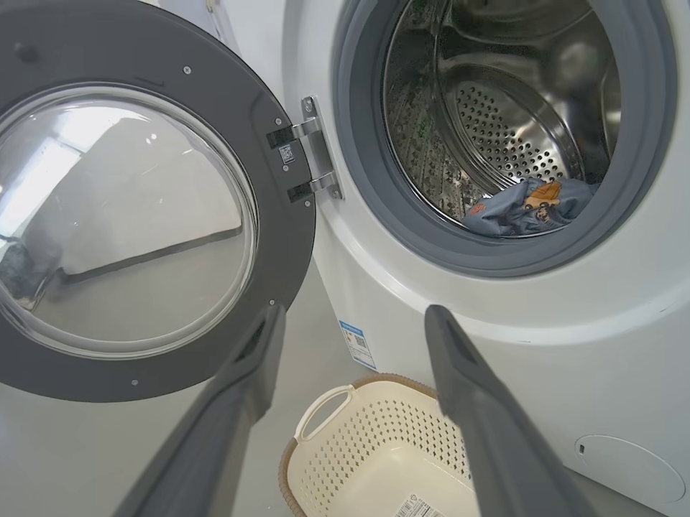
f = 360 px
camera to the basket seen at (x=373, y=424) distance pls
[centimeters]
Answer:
I'd estimate 52 centimeters.
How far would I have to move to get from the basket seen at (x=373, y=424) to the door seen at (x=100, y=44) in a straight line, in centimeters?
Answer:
56 centimeters
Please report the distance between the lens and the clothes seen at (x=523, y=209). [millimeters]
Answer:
Roughly 398 millimeters.
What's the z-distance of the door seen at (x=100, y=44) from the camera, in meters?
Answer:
The depth is 0.31 meters.
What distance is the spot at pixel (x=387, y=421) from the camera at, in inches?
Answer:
Roughly 21 inches.
